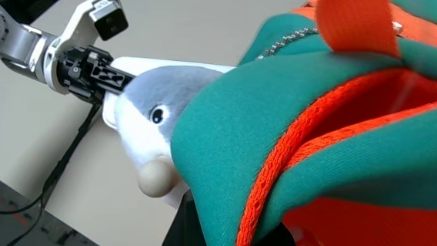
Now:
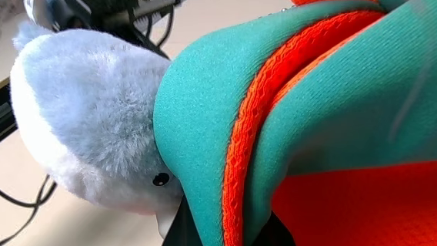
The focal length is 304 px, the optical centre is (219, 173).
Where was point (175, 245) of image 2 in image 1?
on the gripper
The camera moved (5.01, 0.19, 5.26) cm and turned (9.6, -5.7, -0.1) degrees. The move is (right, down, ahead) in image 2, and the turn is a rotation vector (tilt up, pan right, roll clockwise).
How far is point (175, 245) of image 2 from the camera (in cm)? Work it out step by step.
Match in image 1: it moves with the camera, so can't triangulate
Depth by eye ≈ 9.0 cm
